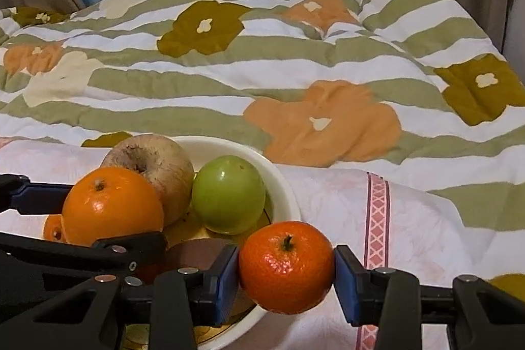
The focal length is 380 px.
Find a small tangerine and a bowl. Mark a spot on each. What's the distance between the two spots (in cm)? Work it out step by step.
Small tangerine: pixel (286, 272), depth ≈ 12.1 cm
Bowl: pixel (278, 182), depth ≈ 27.2 cm
Gap across the image ≈ 2.3 cm
Depth gap = 27.2 − 12.1 = 15.1 cm
Total distance = √(gap across the image² + depth gap²) = √(2.3² + 15.1²) = 15.3 cm
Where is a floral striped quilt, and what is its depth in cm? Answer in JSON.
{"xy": [227, 80], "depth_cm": 78.6}
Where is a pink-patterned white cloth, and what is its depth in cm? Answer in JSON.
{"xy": [380, 217], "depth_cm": 28.0}
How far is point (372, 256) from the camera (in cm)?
25.9
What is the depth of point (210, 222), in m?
0.259
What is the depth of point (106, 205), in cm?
18.3
